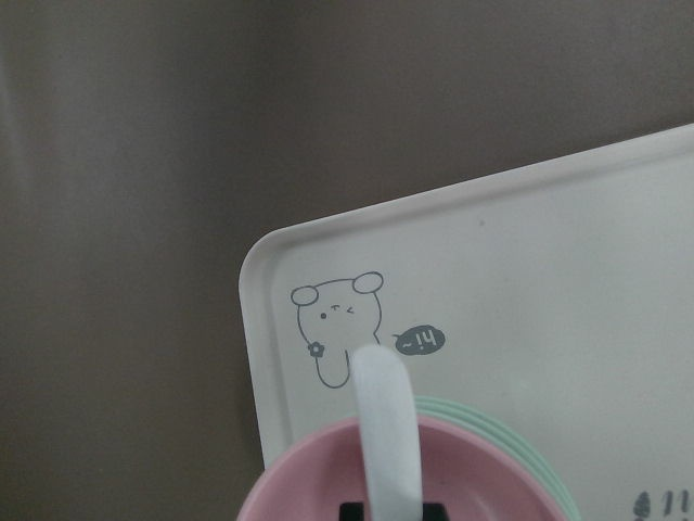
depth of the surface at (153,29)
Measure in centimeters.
Its depth is about 36.8 cm.
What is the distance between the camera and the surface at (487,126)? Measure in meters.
The camera is 0.280 m from the surface at (487,126).
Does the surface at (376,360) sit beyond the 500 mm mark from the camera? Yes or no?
no
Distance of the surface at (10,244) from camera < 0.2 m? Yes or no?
no
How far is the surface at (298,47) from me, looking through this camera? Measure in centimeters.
I'd estimate 32.5 cm.
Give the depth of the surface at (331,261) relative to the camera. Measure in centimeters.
Maybe 30.4 cm.
